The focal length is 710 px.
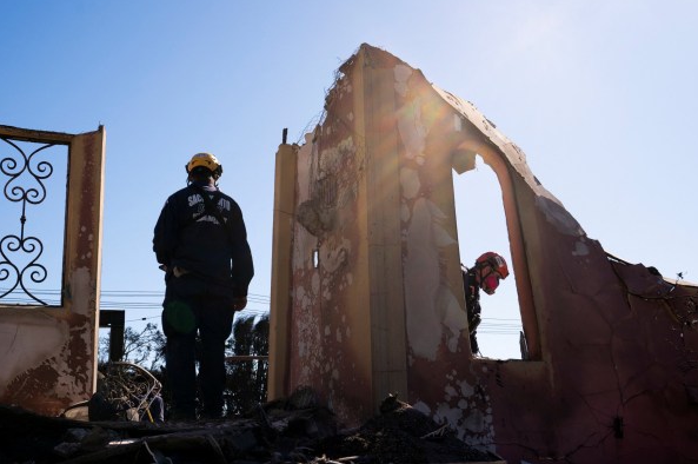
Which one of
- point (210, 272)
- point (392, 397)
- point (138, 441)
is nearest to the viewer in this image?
point (138, 441)

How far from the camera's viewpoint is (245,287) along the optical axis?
5512 mm

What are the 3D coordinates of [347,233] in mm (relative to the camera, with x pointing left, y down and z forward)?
(9, 13, 5446)

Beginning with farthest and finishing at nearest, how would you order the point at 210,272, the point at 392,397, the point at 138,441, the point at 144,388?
the point at 144,388 → the point at 210,272 → the point at 392,397 → the point at 138,441

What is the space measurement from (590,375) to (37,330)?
14.1ft

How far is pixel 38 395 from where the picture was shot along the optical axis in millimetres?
5236

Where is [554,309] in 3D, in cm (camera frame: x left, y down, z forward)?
(-164, 61, 568)

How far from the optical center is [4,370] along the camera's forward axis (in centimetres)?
519

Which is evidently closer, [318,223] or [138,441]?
[138,441]

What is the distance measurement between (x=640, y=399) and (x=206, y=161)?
4037mm

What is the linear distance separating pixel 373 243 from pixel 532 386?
5.37ft

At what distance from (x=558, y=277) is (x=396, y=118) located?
1.87 m

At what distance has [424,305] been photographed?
16.7 feet

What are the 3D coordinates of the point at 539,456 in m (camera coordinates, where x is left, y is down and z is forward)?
(-1.38, 1.62, 5.17)

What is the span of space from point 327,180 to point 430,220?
1.11m

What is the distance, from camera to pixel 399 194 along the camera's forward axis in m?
5.25

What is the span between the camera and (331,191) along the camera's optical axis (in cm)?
592

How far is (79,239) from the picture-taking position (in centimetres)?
565

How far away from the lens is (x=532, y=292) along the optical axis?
5.70m

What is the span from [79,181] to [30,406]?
1.79m

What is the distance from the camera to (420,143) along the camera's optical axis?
5527 mm

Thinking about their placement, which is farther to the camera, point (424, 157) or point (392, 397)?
point (424, 157)

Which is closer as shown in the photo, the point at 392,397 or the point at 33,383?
the point at 392,397
